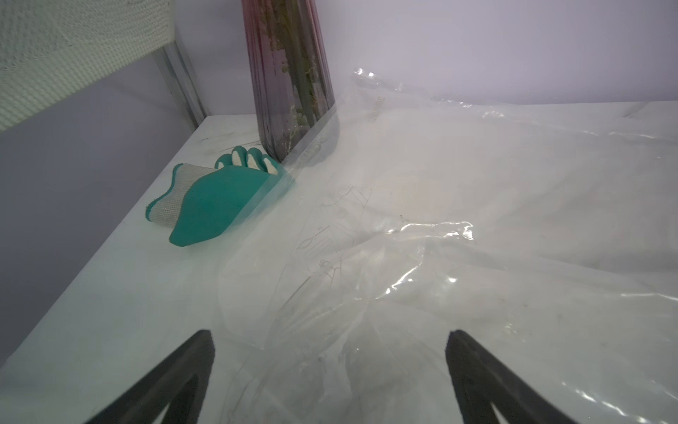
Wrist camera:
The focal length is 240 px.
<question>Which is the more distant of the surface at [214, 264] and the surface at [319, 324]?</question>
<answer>The surface at [214, 264] is farther.</answer>
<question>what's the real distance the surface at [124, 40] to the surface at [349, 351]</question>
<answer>approx 244 millimeters</answer>
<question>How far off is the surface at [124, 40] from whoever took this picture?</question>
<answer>Maybe 157 millimeters.</answer>
